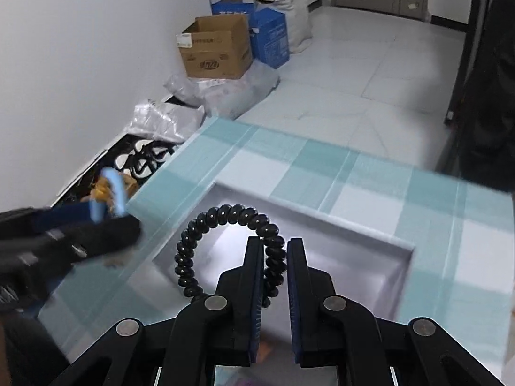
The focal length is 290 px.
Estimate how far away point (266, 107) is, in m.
1.19
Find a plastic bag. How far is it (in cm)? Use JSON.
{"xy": [225, 98], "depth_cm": 106.9}
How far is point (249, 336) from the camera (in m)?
0.07
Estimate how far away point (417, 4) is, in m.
1.85
